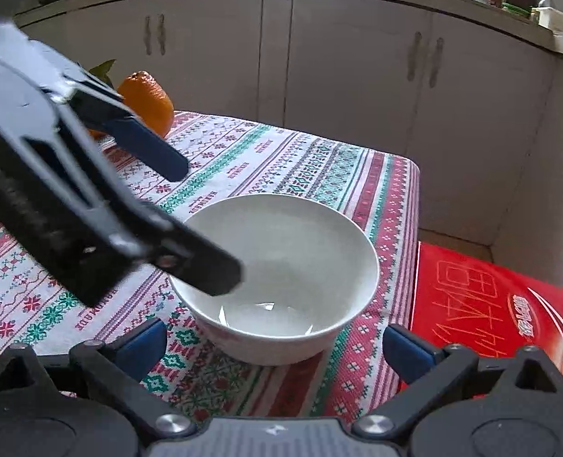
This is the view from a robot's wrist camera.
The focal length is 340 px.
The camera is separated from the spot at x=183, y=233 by 108 millimetres.
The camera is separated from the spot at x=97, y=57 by 1051 millimetres.
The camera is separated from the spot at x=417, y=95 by 855 millimetres.
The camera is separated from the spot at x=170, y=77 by 1038 millimetres.
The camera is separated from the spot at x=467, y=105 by 816 millimetres.
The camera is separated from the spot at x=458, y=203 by 984 millimetres.
